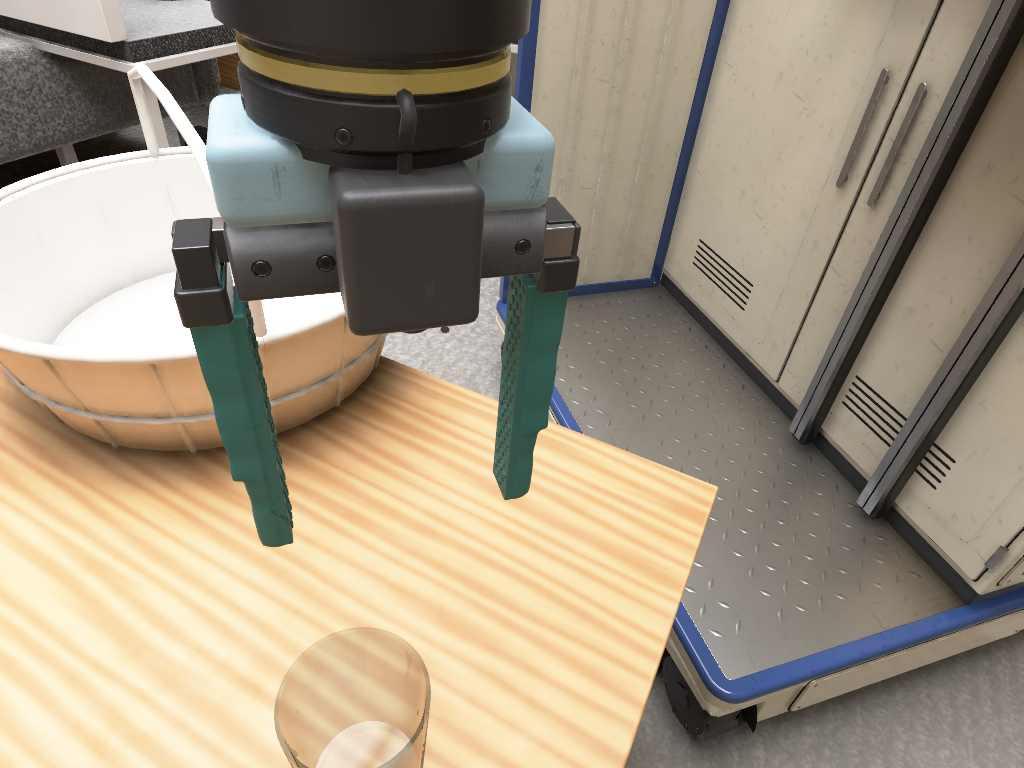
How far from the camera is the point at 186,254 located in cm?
16.0

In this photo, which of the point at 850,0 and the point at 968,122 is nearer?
the point at 968,122

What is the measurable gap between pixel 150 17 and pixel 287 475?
146.5 cm

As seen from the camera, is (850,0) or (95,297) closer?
(95,297)

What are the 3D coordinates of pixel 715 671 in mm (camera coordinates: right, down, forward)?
(210, 296, 666)

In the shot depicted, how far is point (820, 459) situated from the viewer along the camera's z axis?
92.6 centimetres

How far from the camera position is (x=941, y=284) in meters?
0.71

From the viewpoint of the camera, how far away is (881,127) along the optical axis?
758 millimetres

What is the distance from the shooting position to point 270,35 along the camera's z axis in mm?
122

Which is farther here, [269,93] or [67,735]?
[67,735]

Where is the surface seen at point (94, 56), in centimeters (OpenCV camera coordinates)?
(-86.6, -67.9, 134.3)

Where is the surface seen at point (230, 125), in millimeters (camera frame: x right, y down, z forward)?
(-63, -58, 145)

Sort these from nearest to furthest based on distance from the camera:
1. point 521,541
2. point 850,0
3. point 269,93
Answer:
point 269,93
point 521,541
point 850,0

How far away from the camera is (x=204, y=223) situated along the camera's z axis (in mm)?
169

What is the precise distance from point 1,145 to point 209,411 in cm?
136.9

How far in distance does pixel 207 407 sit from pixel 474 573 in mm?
232

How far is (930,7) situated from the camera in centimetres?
68.2

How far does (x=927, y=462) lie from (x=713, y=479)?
24.8 centimetres

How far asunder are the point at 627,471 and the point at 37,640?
0.42m

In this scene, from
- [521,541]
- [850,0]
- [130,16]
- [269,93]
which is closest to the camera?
[269,93]

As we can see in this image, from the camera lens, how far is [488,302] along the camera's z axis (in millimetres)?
1484

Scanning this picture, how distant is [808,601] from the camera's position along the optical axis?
74.0 cm

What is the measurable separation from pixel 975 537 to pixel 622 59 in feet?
2.58
